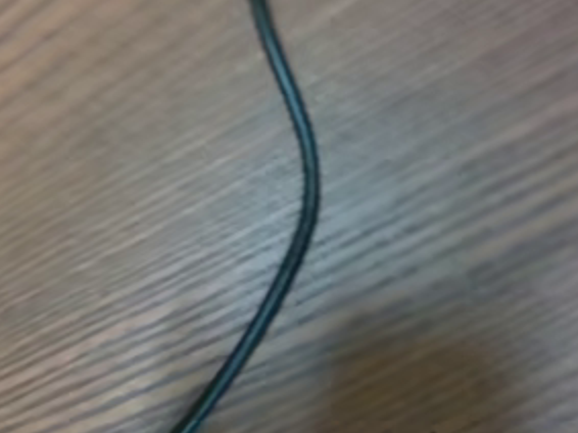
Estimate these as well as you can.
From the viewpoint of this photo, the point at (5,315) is 195 mm away.
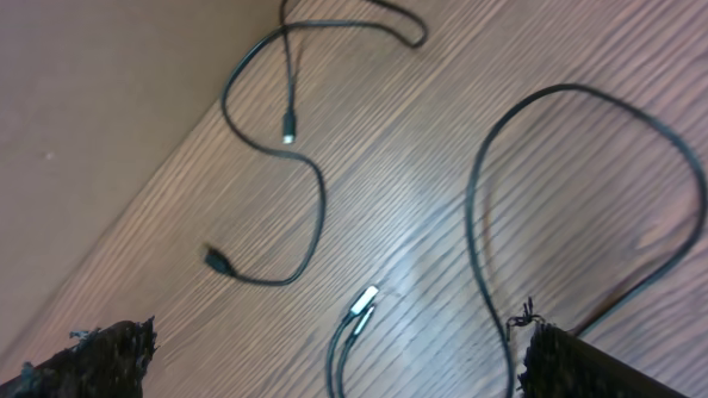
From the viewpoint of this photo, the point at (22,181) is 330 mm away.
